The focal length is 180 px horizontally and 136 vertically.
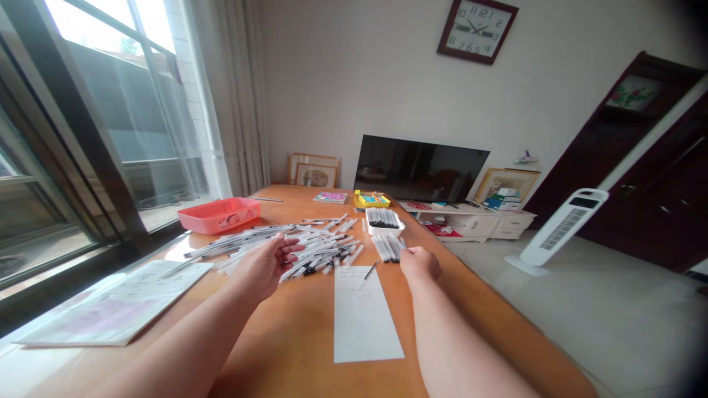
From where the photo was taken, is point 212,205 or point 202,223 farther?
point 212,205

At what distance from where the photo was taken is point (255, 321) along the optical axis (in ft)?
0.97

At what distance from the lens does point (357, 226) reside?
0.68m

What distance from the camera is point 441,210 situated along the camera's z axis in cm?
189.7

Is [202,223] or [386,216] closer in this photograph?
[202,223]

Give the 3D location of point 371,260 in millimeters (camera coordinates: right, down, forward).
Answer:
(41, 200, 474)

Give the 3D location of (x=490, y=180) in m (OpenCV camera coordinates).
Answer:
(1.758, -0.411, 2.295)

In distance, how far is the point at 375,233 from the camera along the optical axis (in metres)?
0.61

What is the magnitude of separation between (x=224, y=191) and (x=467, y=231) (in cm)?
237.5

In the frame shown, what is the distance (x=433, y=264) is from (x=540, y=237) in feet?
6.97

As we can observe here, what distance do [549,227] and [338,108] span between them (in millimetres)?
2417

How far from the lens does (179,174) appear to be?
1169 millimetres

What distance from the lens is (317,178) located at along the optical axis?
5.830ft

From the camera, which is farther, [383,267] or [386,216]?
[386,216]

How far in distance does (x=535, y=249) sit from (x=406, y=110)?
7.014 feet

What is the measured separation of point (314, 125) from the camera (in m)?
1.66

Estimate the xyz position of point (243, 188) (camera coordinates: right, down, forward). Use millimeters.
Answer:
(-756, -136, 1190)

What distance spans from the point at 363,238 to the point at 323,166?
139.4 centimetres

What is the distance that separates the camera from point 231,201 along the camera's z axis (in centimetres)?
67.3

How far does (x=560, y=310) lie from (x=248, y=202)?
3085 mm

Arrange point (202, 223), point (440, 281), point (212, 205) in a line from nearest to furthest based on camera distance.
point (440, 281), point (202, 223), point (212, 205)

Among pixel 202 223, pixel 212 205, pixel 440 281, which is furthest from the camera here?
pixel 212 205

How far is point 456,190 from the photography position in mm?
2796
